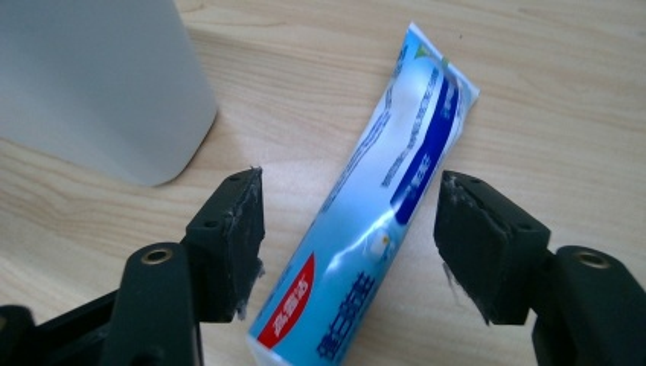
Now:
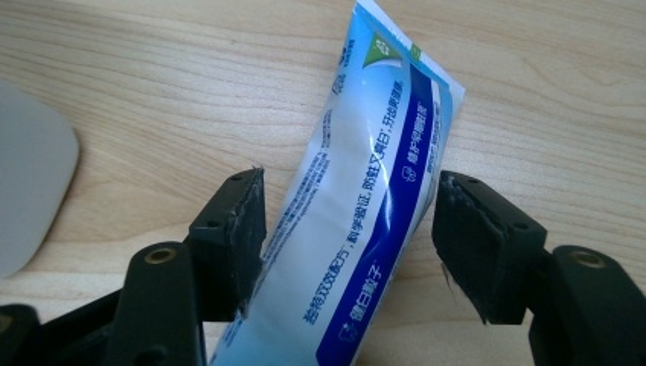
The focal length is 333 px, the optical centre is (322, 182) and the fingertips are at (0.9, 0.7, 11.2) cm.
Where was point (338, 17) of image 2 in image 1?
[392, 47]
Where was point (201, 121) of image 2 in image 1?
[298, 101]
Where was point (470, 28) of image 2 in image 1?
[481, 56]
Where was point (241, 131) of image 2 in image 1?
[324, 108]
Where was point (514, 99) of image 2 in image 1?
[513, 98]
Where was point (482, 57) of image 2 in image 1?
[490, 72]
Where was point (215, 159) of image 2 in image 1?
[307, 123]
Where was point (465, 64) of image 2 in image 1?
[478, 76]
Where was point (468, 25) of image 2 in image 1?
[479, 54]
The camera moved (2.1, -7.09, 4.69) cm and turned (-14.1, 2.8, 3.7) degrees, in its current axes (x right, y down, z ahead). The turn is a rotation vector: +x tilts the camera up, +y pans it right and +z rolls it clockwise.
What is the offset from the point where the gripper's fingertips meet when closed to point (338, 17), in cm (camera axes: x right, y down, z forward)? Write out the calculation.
Same point in image 1: (392, 47)
Lens distortion: small
Corrected for the turn = (392, 47) rotated by (14.1, -2.8, -3.7) degrees = (371, -64)
Parallax in y = -64 − 17 = -81 px
Pixels from centre = -64 − 182 = -246 px
Depth = (focal length × move down − pixels from centre × move ahead) / parallax = (333 × (-7.09) − (-246) × 4.69) / (-81) = (-2360.97 − (-1153.74)) / (-81) = -1207.23 / (-81) = 14.9 cm
Right of the camera = (x − centre x) × depth / focal length = (338 − 322) × 14.9 / 333 = 0.7 cm
Down from the camera = (y − centre y) × depth / focal length = (17 − 182) × 14.9 / 333 = -7.4 cm
From the fingertips = (right, down, depth) − fingertips = (0.7, -7.4, 14.9) − (0.9, 0.7, 11.2) = (-0.2, -8.1, 3.7) cm
Between the fingers? no
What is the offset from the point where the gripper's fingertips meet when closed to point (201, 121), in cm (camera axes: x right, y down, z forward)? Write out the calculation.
Same point in image 1: (298, 101)
Lens distortion: small
Corrected for the turn = (298, 101) rotated by (14.1, -2.8, -3.7) degrees = (270, 8)
Parallax in y = 8 − 121 = -113 px
Pixels from centre = 8 − 182 = -174 px
Depth = (focal length × move down − pixels from centre × move ahead) / parallax = (333 × (-7.09) − (-174) × 4.69) / (-113) = (-2360.97 − (-816.06)) / (-113) = -1544.91 / (-113) = 13.7 cm
Right of the camera = (x − centre x) × depth / focal length = (201 − 322) × 13.7 / 333 = -5.0 cm
Down from the camera = (y − centre y) × depth / focal length = (121 − 182) × 13.7 / 333 = -2.5 cm
From the fingertips = (right, down, depth) − fingertips = (-5.0, -2.5, 13.7) − (0.9, 0.7, 11.2) = (-5.9, -3.2, 2.5) cm
Between the fingers? no
